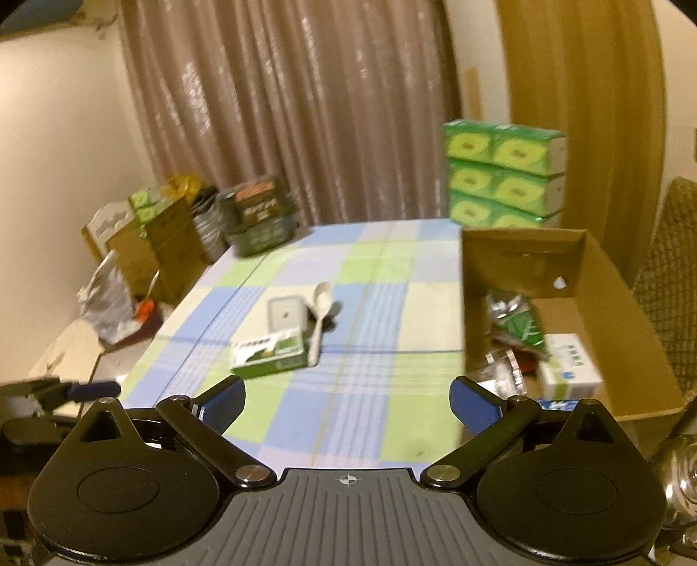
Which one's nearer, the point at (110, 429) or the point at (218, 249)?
the point at (110, 429)
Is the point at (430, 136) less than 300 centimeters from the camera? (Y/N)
Y
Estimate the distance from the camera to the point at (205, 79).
130 centimeters
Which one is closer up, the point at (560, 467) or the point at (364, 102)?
the point at (560, 467)
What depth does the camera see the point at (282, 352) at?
45 centimeters
